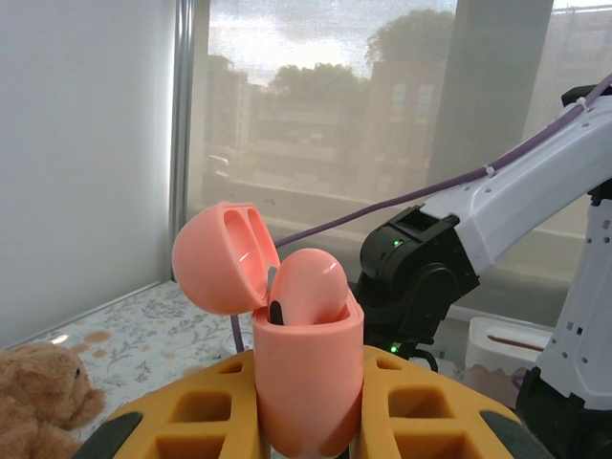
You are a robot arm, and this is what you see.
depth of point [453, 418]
About 6.1 centimetres.
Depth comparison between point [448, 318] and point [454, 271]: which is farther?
Point [448, 318].
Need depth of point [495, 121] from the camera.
Point [495, 121] sits about 70.3 centimetres away.
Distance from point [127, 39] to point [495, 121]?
73.2 centimetres
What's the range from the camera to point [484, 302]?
Somewhere near 76.6 centimetres.
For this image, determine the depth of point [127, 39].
73.9 centimetres.
